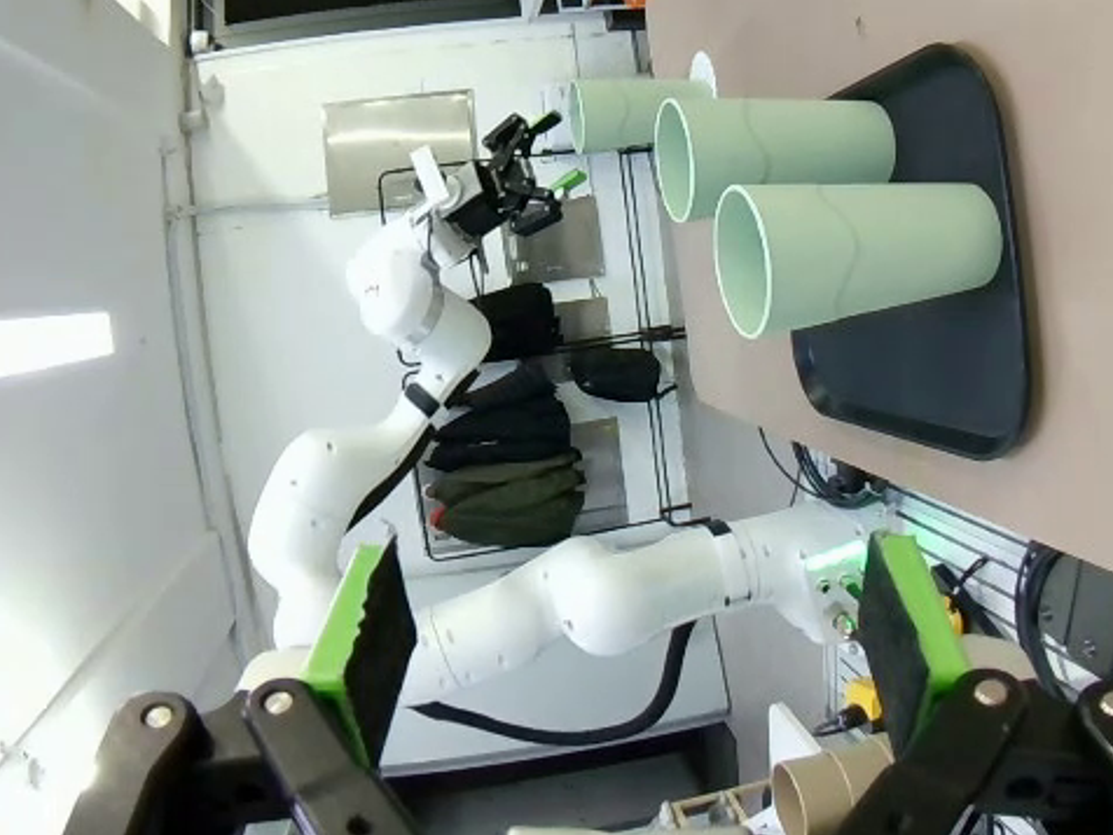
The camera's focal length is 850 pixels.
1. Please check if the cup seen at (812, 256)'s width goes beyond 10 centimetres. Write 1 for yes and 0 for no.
0
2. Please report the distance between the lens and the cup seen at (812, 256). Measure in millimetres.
It's 434 millimetres away.
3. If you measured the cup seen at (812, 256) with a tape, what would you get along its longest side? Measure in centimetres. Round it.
Probably 17 centimetres.
